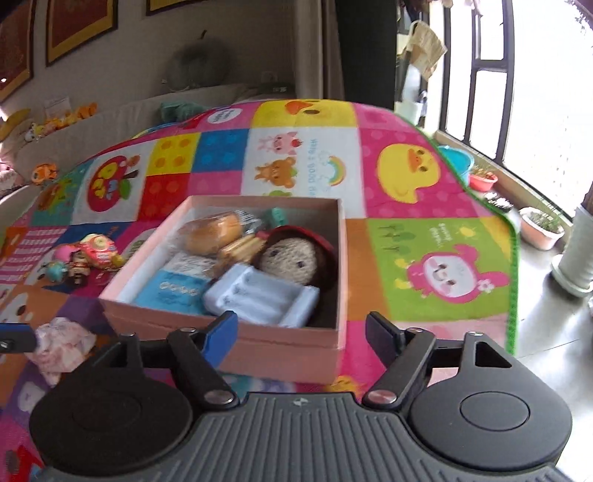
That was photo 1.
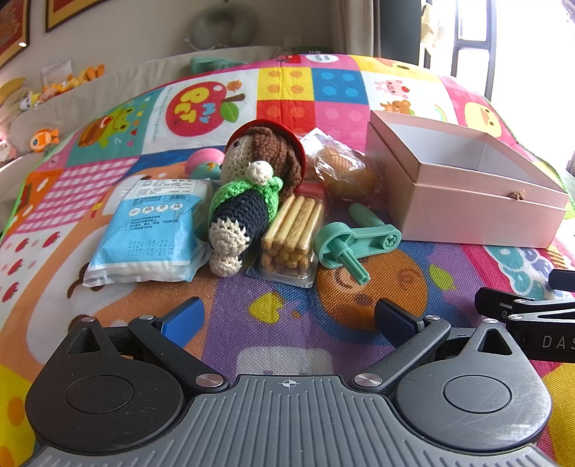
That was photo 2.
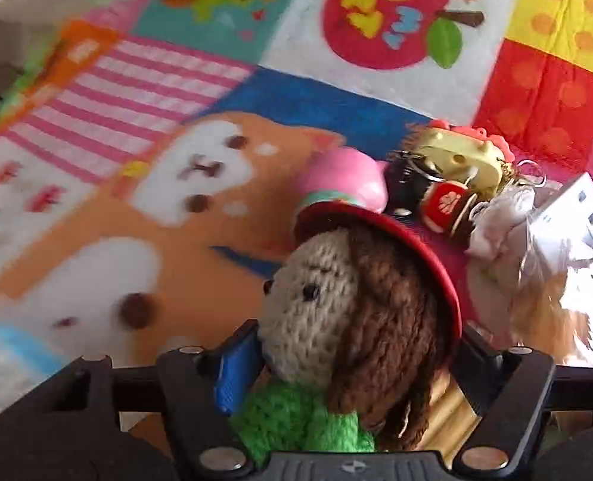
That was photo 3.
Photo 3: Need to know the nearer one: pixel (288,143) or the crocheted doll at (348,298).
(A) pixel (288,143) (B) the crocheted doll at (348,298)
(B) the crocheted doll at (348,298)
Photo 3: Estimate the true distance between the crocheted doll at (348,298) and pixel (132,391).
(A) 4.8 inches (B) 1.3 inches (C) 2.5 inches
(C) 2.5 inches
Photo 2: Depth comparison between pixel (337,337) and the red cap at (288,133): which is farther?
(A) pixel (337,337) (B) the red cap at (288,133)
(B) the red cap at (288,133)
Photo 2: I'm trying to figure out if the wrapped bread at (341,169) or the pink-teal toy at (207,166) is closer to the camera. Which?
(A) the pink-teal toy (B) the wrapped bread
(B) the wrapped bread
